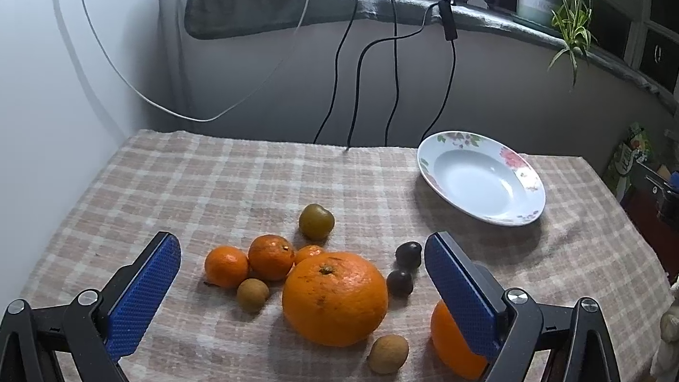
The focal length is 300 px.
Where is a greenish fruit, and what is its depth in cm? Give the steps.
Location: (316, 222)
Opposite edges: (305, 240), (324, 207)
Size in pixels = sqrt((324 - 305)^2 + (240 - 207)^2) = 38 px
Actual size: about 3.5 cm
Distance = focal length * actual size / size in pixels = 300 * 3.5 / 38 = 27.6 cm
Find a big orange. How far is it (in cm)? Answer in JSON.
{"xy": [335, 298], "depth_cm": 16.5}
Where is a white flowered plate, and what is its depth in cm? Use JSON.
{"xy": [482, 183], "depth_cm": 33.0}
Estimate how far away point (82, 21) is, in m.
0.263
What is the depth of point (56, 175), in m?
0.249
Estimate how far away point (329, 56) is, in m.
0.479
